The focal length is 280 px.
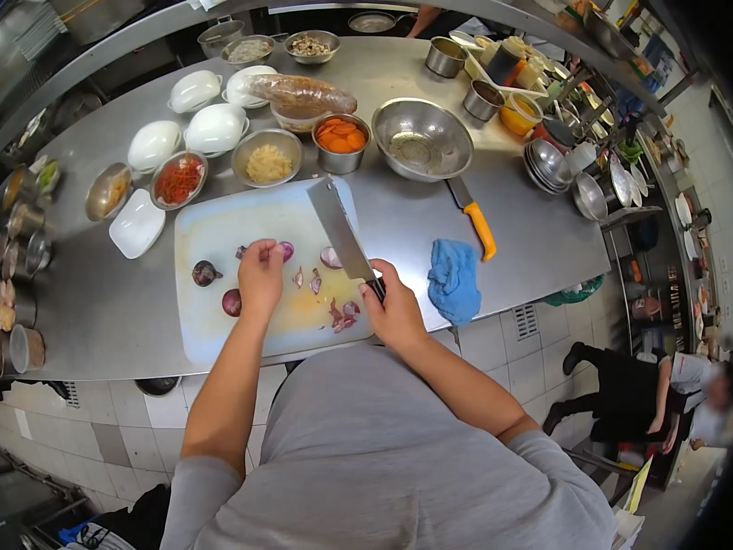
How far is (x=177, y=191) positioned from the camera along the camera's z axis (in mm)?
524

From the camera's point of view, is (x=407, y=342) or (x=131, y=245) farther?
(x=131, y=245)

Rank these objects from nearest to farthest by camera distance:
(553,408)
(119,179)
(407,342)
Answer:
1. (407,342)
2. (119,179)
3. (553,408)

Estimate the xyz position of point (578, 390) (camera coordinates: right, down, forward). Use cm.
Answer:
(164.5, 84.6, 156.0)

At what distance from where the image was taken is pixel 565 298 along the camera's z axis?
1.090 metres

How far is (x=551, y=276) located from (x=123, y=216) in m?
1.126

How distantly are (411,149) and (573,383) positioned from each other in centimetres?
206.3

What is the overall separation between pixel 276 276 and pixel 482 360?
4.716ft

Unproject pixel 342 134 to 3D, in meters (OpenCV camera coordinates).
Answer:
(-0.046, -0.307, 0.562)

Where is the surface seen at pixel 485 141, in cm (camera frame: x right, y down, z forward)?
(37.7, -40.8, 74.8)

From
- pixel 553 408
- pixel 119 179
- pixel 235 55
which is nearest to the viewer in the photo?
pixel 119 179

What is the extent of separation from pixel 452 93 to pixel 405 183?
0.552 metres

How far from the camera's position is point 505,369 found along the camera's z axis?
1513 millimetres

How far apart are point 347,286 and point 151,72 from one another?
90.80 inches

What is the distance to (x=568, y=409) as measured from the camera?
1.516 m

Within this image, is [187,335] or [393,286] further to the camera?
[187,335]

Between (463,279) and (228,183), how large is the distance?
59.5cm

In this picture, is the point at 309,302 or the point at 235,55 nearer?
the point at 309,302

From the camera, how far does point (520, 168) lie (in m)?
0.745

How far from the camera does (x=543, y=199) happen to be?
0.703m

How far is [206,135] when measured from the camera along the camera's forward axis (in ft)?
1.763

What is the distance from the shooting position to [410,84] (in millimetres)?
736

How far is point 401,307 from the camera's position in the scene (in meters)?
0.401
